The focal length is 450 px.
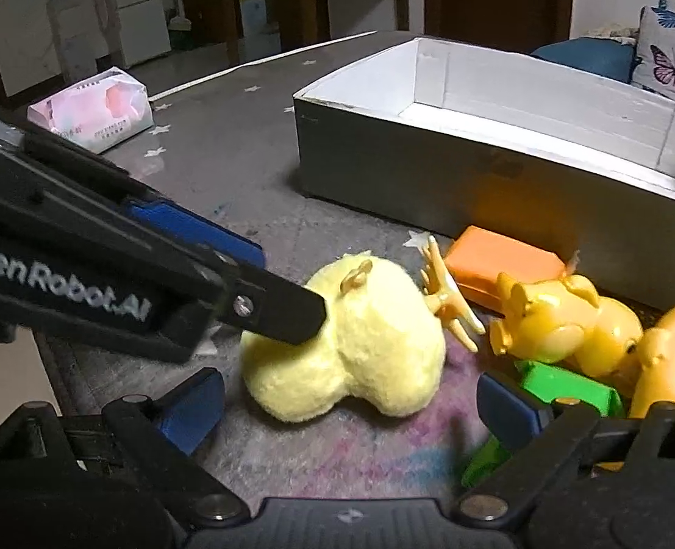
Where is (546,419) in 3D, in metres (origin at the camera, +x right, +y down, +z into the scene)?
(0.049, 0.034, 0.095)

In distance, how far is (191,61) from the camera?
3497mm

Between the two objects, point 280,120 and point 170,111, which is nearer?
point 280,120

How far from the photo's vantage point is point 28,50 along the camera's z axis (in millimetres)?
3156

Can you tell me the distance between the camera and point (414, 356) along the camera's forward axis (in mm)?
158

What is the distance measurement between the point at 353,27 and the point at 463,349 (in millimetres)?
2938

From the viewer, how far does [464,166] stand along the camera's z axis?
227mm

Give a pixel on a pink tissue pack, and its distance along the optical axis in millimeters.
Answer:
[91, 117], 385 millimeters

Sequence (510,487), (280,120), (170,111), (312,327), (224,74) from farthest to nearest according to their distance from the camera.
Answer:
(224,74), (170,111), (280,120), (312,327), (510,487)

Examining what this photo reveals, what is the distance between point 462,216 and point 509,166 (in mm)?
46

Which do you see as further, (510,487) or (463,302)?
(463,302)

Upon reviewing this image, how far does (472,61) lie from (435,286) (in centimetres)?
27.5

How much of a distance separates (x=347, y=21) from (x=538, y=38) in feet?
4.201

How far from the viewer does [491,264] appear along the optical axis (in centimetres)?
21.5

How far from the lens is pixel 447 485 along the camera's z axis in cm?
15.5

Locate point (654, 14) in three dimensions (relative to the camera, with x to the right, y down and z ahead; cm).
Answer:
(113.1, -92.6, 112.3)

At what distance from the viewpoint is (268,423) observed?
0.597 ft

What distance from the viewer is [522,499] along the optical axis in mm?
57

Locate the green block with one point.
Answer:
(563, 382)
